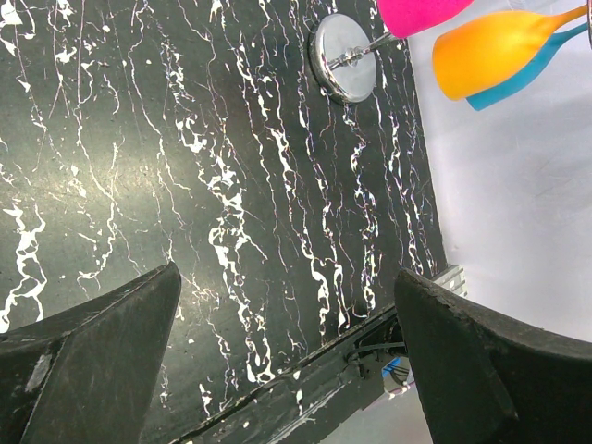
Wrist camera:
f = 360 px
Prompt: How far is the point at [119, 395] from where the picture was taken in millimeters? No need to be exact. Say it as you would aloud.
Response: ninety-eight millimetres

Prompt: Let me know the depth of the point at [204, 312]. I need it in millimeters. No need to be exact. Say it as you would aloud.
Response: four hundred twenty-five millimetres

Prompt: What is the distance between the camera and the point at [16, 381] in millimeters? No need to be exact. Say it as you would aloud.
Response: sixty-one millimetres

